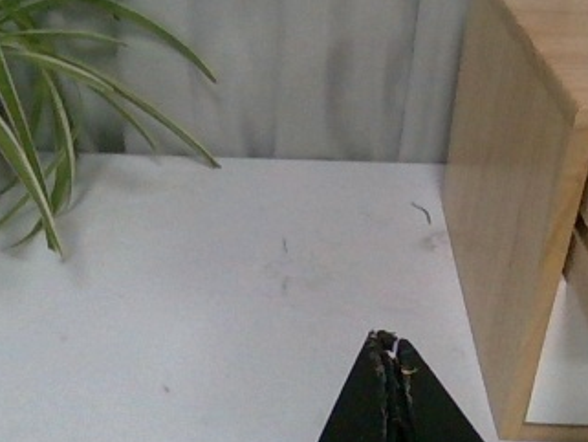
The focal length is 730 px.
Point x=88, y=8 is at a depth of 61.4 centimeters.
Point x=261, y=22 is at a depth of 63.0 centimeters.
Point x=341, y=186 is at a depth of 67.0 centimeters.
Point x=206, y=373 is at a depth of 47.3 centimeters.
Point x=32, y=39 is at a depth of 56.1 centimeters.
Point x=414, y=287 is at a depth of 55.1 centimeters.
